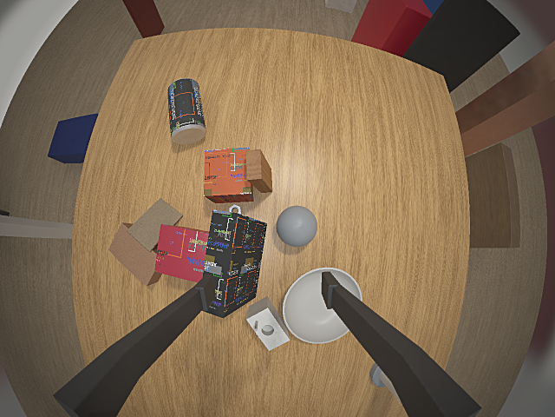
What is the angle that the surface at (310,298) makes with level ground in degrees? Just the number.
0
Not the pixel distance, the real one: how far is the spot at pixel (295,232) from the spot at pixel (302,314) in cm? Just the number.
16.2
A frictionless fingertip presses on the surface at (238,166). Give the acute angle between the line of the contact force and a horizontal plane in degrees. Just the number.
90
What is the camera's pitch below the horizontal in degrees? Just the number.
82
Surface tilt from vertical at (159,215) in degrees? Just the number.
58
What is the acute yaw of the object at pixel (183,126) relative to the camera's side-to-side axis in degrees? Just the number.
75
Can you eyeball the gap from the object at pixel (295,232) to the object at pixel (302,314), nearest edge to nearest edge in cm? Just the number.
4.1
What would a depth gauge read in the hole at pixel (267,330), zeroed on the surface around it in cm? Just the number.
1.6
